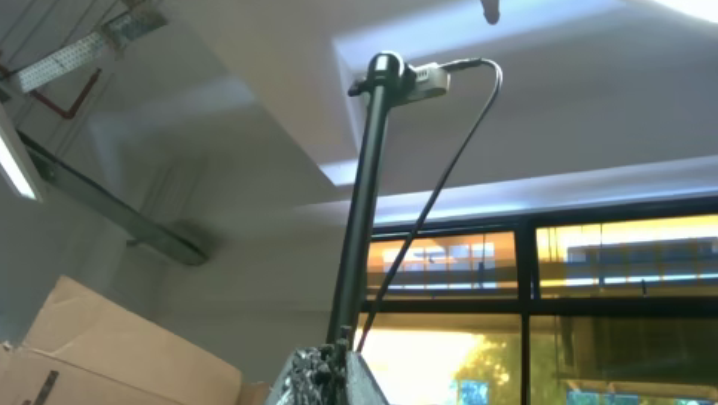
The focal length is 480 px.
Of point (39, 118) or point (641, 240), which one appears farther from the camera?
point (39, 118)

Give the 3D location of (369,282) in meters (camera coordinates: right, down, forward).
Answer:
(0.068, 0.563, 3.445)

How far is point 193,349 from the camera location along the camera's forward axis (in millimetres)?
1208

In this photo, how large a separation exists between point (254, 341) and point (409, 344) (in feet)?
3.706

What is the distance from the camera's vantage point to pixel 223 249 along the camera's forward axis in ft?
13.361

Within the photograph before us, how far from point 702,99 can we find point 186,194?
3560 millimetres

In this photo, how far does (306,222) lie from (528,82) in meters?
1.814

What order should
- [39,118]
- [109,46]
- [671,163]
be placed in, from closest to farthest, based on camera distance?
[109,46], [671,163], [39,118]

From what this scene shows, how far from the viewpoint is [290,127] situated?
2.716m

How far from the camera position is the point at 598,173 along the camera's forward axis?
2.607 metres

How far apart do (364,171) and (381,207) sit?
9.527ft

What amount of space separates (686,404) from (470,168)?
1.571 meters

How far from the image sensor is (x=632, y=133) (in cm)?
256.8

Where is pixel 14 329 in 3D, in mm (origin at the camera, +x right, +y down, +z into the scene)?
(-2558, 943, 3437)

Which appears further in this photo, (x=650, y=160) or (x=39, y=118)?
(x=39, y=118)

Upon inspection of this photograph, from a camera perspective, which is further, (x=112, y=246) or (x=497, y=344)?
(x=112, y=246)

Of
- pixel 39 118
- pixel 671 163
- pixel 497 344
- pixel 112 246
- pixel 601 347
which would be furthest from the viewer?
pixel 112 246

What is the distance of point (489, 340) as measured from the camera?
2.930m

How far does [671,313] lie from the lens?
2578mm

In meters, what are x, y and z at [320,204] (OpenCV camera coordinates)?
(-0.275, 0.015, 3.369)

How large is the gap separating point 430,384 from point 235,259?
186.7cm

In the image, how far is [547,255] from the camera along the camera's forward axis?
9.809 ft

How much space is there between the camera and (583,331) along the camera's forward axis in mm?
2741
